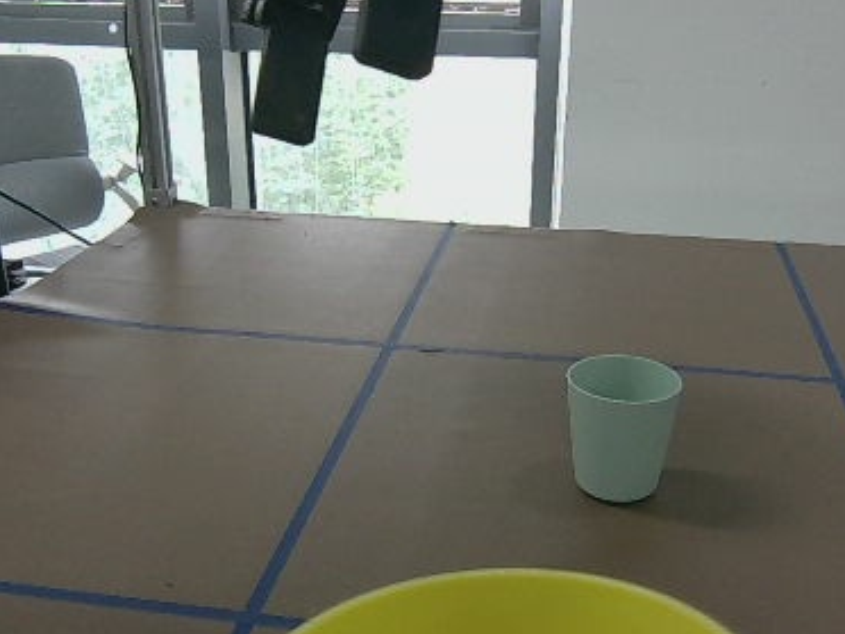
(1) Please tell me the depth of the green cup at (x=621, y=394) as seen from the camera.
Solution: 75.6 cm
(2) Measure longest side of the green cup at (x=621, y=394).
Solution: 10.6 cm
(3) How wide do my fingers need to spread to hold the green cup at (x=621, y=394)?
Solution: 6.7 cm
